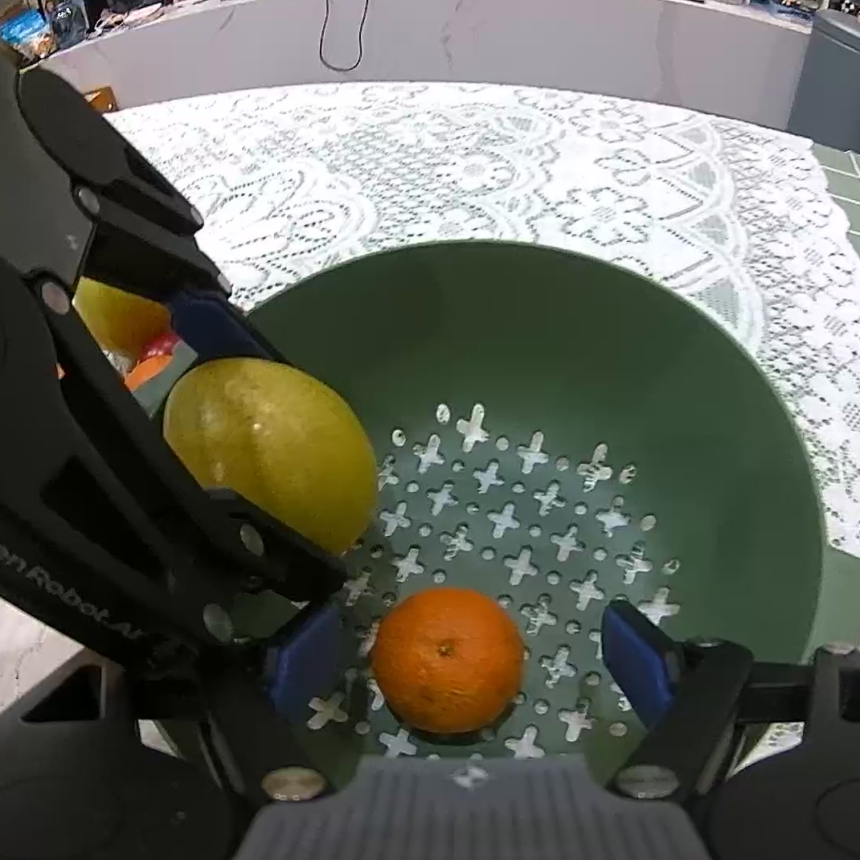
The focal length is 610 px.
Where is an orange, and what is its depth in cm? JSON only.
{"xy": [448, 660], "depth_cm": 16.9}
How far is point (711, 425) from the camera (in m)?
0.19
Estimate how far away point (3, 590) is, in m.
0.07
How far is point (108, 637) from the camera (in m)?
0.08
